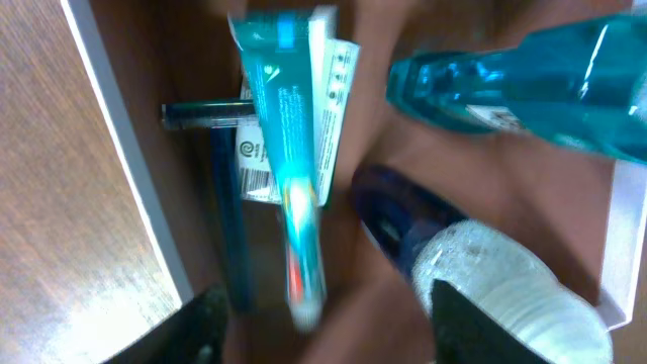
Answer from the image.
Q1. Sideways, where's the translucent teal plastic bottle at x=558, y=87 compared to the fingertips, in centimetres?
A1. Right 6.7 cm.

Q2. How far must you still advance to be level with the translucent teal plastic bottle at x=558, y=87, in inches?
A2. 0.9 in.

